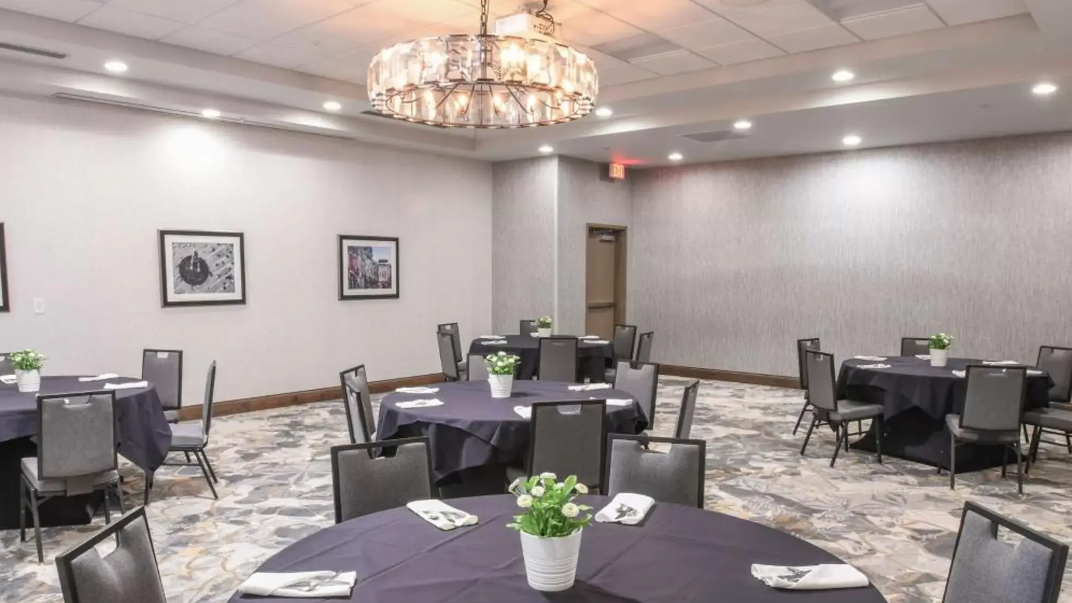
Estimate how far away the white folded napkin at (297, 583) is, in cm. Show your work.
Edge pixels: (241, 584), (354, 584)
Actual size ≈ 30.2 cm
Apparent size = 354 − 241 = 113 px
Focal length ≈ 800 px
Depth = focal length × actual size / apparent size = 800 × 30.2 / 113 = 213.8 cm
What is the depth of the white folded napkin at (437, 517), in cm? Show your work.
Edge pixels: (409, 502), (467, 526)
Actual size ≈ 21.5 cm
Apparent size = √((467 − 409)² + (526 − 502)²) = 63 px
Depth = focal length × actual size / apparent size = 800 × 21.5 / 63 = 273.0 cm
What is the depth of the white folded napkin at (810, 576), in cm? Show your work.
Edge pixels: (754, 577), (866, 576)
Actual size ≈ 30.7 cm
Apparent size = √((866 − 754)² + (577 − 576)²) = 112 px
Depth = focal length × actual size / apparent size = 800 × 30.7 / 112 = 219.3 cm
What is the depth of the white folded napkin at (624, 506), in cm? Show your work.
Edge pixels: (593, 519), (655, 502)
Actual size ≈ 22.2 cm
Apparent size = √((655 − 593)² + (519 − 502)²) = 64 px
Depth = focal length × actual size / apparent size = 800 × 22.2 / 64 = 277.5 cm
